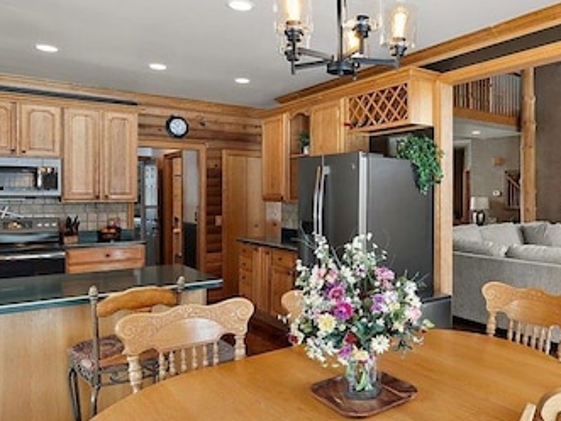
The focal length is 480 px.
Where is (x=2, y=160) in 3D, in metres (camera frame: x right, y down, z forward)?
(-2.64, -0.50, 5.29)

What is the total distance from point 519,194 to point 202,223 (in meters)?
5.67

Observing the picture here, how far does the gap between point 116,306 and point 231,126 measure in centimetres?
474

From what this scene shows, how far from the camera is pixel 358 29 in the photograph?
185 centimetres

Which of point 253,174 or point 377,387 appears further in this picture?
point 253,174

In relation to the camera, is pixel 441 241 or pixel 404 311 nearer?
pixel 404 311

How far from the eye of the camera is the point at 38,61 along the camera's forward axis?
4.74m

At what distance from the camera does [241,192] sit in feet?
23.1

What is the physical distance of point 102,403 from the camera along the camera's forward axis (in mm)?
2907

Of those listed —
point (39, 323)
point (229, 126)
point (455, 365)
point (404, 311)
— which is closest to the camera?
point (404, 311)

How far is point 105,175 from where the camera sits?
18.8 ft

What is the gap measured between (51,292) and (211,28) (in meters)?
2.02

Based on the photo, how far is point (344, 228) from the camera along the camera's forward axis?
3.92 metres

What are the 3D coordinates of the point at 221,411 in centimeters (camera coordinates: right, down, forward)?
(-16, 59, 148)

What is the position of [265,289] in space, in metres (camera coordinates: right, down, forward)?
(-0.12, 0.85, 5.34)

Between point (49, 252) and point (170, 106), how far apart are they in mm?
2190

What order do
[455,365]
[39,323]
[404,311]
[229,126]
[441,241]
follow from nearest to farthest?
[404,311] < [455,365] < [39,323] < [441,241] < [229,126]

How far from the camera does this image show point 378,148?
4910 mm

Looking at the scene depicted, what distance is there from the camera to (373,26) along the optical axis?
1852mm

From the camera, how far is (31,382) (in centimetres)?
275

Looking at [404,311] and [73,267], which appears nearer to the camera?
[404,311]

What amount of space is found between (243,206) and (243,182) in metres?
0.34

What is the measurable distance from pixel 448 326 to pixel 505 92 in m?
5.66
